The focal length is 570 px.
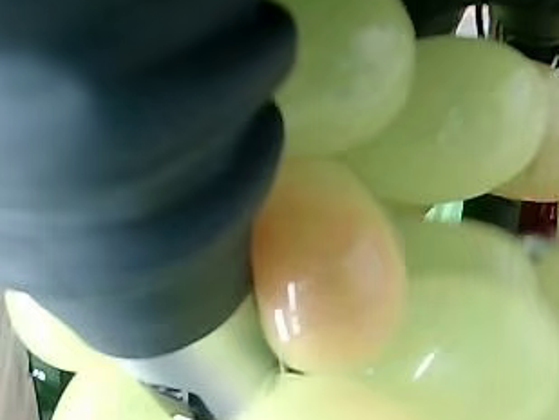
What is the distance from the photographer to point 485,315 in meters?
0.078

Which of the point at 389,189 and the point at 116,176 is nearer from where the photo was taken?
the point at 116,176

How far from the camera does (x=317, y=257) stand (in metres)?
0.068

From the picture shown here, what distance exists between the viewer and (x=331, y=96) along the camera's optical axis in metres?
0.072

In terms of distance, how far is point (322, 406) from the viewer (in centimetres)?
7.7

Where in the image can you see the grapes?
[384, 314]

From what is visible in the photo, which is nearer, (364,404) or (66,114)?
(66,114)

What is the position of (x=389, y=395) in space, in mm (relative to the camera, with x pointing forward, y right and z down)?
(77, 16, 26)

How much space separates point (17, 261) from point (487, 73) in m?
0.065

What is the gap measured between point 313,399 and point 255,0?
0.050 m

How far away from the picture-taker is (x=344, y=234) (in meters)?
0.070

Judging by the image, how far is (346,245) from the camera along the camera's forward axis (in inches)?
2.73

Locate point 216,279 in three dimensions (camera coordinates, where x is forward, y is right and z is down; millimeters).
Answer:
(66, -7, 8)

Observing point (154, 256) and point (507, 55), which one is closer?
point (154, 256)

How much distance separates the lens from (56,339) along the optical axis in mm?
98

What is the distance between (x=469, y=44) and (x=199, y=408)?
65 millimetres

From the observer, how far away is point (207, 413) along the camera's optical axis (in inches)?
3.17

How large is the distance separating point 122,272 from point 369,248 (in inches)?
1.15
